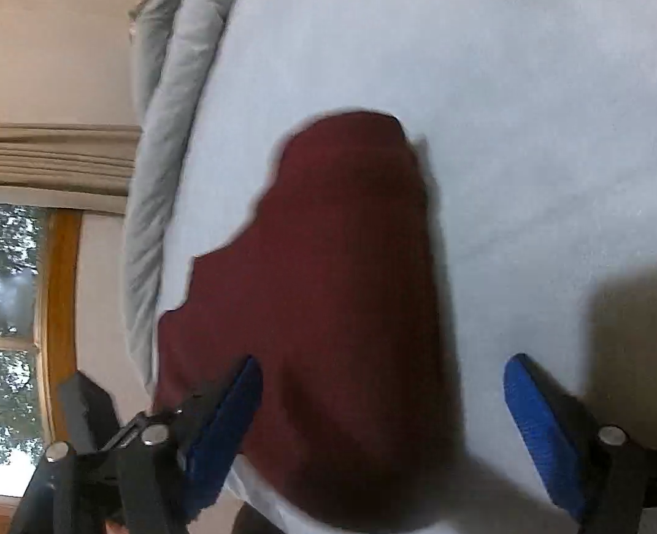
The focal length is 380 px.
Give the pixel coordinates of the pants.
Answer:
(332,291)

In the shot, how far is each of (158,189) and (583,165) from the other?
0.857 m

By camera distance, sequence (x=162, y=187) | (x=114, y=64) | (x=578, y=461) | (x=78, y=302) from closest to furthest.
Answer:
(x=578, y=461), (x=162, y=187), (x=78, y=302), (x=114, y=64)

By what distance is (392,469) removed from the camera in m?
0.118

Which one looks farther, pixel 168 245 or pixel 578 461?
pixel 168 245

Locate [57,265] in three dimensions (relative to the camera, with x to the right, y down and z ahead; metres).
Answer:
(-1.142, -0.002, 1.285)

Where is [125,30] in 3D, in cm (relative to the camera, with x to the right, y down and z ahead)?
(-119.2, -128.8, 158.9)

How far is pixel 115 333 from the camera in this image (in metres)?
1.366

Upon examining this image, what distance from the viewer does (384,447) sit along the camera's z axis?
0.388ft

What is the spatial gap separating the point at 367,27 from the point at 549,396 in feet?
0.712

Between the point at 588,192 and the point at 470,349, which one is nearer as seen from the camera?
the point at 588,192

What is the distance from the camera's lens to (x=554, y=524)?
0.280 ft

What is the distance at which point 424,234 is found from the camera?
139 mm

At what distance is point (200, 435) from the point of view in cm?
7.9

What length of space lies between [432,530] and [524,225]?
13.3cm

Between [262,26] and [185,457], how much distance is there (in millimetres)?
511

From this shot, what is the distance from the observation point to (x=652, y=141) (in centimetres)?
6.5

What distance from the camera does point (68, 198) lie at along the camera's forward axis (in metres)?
1.271
